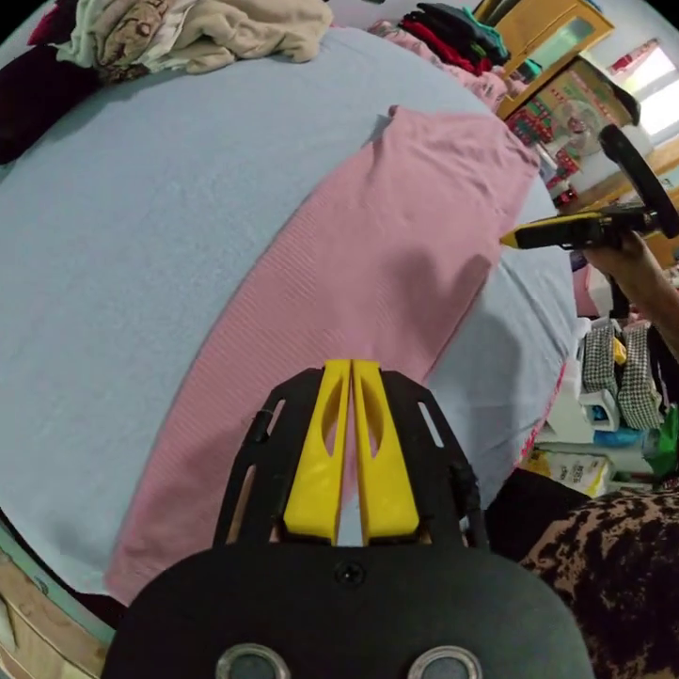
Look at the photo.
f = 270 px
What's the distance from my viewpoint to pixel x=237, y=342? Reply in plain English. Roughly 246 mm from the viewpoint.
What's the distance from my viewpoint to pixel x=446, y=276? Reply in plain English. Roughly 327 mm from the viewpoint.
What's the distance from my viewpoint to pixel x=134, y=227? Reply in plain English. Roughly 237 mm from the viewpoint.
